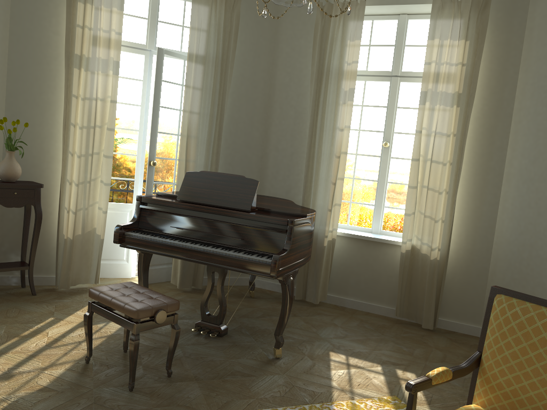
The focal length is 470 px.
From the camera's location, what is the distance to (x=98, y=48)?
15.9ft

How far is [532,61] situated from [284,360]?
143 inches

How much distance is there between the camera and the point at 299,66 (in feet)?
18.4

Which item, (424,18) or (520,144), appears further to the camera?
(424,18)

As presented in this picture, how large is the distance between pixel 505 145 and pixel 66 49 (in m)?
4.50

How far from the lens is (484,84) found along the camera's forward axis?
4.82 meters

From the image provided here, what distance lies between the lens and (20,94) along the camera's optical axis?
480cm

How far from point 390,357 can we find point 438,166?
1.99 meters

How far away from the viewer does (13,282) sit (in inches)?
196

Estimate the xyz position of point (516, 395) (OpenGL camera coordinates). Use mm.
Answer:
(1091, -858, -2128)

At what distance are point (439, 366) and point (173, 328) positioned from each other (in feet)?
7.55

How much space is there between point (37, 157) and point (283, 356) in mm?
3248

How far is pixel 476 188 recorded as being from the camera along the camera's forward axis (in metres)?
4.89

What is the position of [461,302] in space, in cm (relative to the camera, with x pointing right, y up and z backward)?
(198, -103, -500)

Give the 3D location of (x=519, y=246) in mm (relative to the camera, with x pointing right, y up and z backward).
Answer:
(2367, -403, -4558)

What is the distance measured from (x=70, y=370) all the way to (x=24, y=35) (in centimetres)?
339

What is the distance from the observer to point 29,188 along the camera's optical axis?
15.0ft

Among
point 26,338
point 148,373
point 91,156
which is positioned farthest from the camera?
point 91,156

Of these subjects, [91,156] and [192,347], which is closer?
[192,347]

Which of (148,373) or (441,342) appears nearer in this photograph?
(148,373)

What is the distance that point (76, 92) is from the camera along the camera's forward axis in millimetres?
4819

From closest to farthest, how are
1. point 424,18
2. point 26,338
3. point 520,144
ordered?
point 26,338 → point 520,144 → point 424,18

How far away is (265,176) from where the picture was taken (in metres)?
5.83
